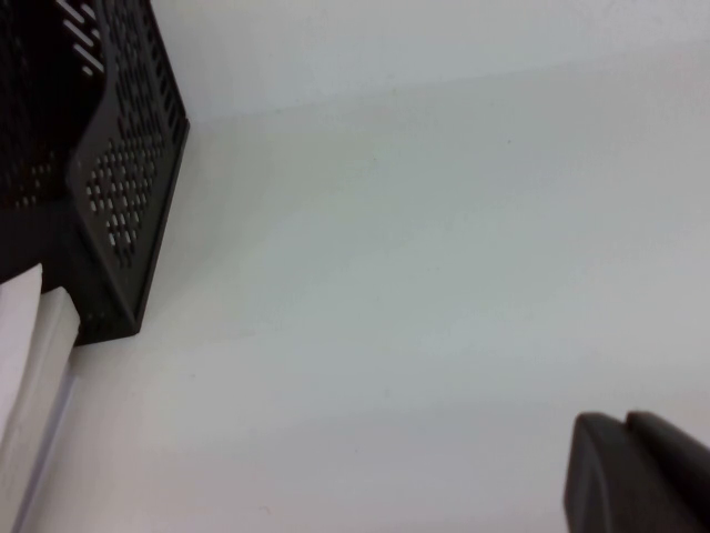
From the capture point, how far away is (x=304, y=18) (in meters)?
0.545

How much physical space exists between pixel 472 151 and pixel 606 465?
0.419 m

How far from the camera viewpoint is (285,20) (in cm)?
54.5

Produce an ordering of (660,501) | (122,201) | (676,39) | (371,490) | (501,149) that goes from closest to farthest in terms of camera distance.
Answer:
1. (660,501)
2. (371,490)
3. (122,201)
4. (501,149)
5. (676,39)

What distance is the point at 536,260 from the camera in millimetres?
395

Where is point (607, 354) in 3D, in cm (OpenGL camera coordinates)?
(12.6, -3.7, -33.6)

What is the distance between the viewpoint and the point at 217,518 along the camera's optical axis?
0.293 meters

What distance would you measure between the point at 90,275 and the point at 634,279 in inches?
11.57

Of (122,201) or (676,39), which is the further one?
(676,39)

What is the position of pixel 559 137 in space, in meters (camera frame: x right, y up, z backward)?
(0.151, 0.105, -0.493)

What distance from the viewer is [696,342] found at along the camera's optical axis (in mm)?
336

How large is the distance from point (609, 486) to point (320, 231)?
1.179 feet

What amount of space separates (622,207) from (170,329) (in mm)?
285

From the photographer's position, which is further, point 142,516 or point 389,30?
point 389,30

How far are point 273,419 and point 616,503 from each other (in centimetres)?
25.5

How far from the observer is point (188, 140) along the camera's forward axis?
56.3 centimetres

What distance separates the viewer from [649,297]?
0.362 metres

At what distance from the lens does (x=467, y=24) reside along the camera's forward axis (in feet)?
1.835

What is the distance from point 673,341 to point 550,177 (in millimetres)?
157

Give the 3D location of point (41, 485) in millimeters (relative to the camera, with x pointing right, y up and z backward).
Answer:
(-145, -95, -316)

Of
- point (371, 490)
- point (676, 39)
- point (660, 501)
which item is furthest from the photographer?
point (676, 39)

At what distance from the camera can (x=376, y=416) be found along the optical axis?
323 millimetres
